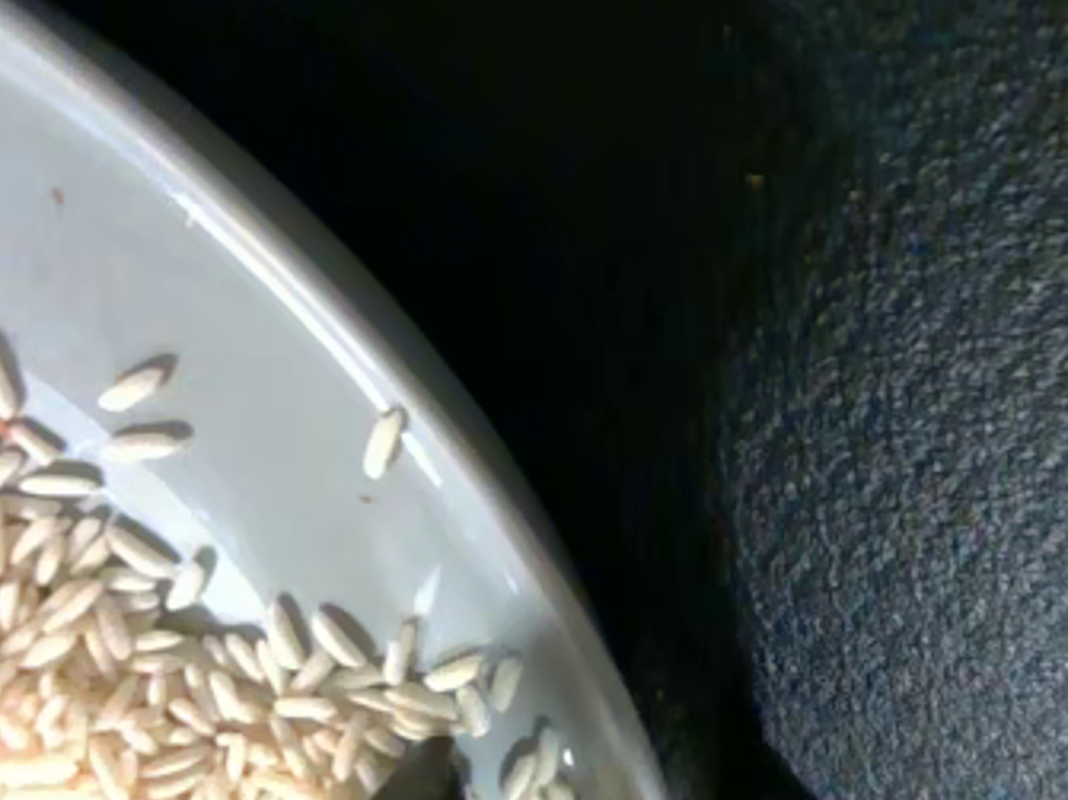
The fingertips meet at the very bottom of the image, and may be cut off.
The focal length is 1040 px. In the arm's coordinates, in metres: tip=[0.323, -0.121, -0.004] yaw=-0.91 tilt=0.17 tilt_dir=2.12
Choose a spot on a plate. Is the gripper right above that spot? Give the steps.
Plate: at (122, 247)
Going straight down, the gripper lands at: (591, 788)
Error right in the image: about -0.040 m
Error up in the image: about 0.048 m
Image right, in the arm's axes = (cos(yaw), sin(yaw)) = (cos(-0.91), sin(-0.91)) = (0.614, -0.790)
Image up, in the arm's axes = (-sin(yaw), cos(yaw)) = (0.790, 0.614)
Move = error right * image right + error up * image up = -0.040 * (0.614, -0.790) + 0.048 * (0.790, 0.614) = (0.013, 0.061) m
New position = tip + move = (0.323, -0.121) + (0.013, 0.061) = (0.336, -0.060) m
Length of the move = sqrt(0.013^2 + 0.061^2) = 0.062 m
Lined up (within 0.02 m)? 0.062 >= 0.02, so no
